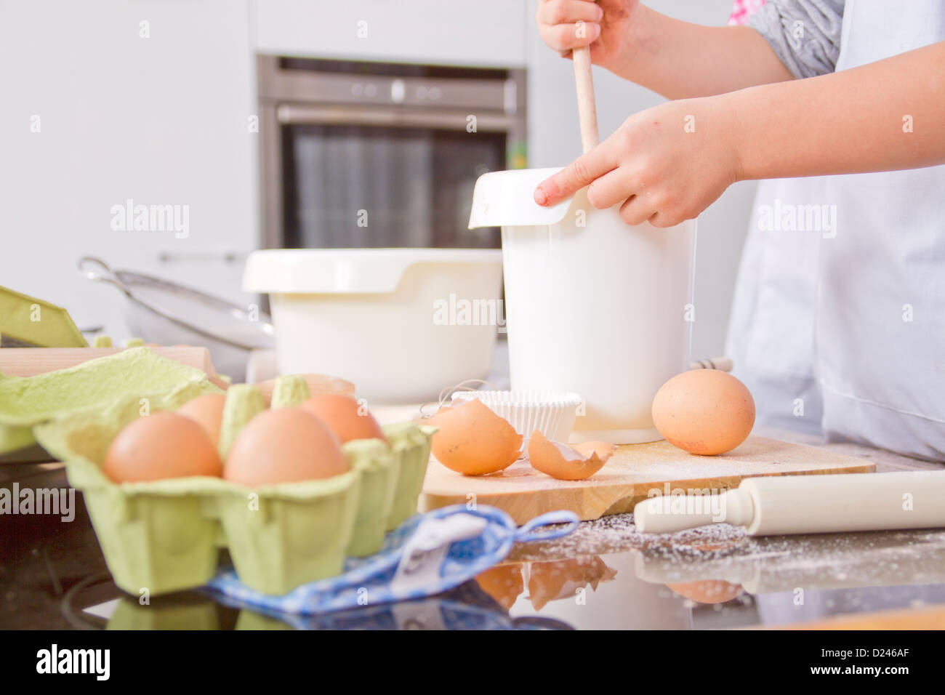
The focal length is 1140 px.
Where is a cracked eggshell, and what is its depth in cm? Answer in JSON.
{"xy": [475, 440], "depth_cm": 57.5}
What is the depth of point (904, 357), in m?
0.794
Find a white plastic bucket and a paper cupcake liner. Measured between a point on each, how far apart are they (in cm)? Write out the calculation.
White plastic bucket: at (591, 302), depth ≈ 68.1 cm
Paper cupcake liner: at (530, 409), depth ≈ 62.3 cm
Offset in the image plane ≈ 7.2 cm
Depth offset = 68.1 - 62.3 = 5.8 cm
Total distance = √(offset in the image plane² + depth offset²) = √(7.2² + 5.8²) = 9.2 cm
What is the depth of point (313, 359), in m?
0.802
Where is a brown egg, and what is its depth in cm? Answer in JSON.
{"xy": [283, 449], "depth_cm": 41.3}
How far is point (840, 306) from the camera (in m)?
0.852
